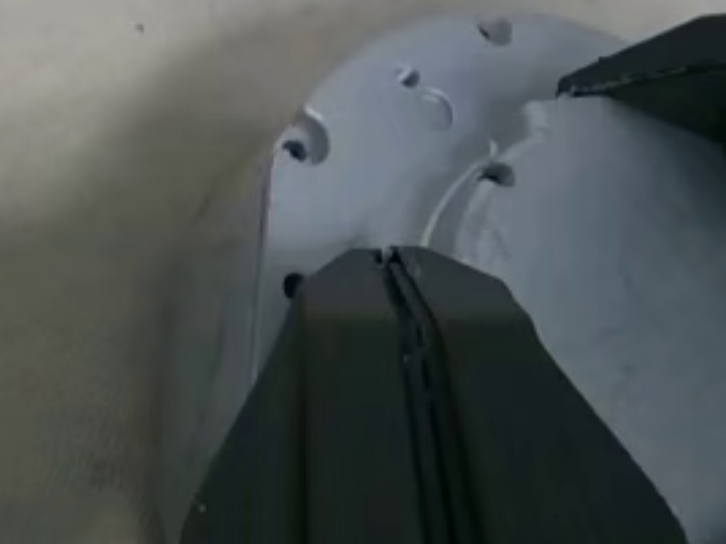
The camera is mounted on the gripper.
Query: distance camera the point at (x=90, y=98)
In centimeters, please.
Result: 13.8 cm.
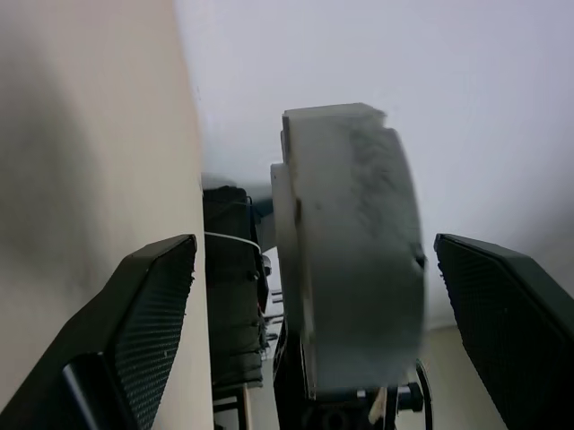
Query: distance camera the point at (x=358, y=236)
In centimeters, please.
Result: 8.4 cm.
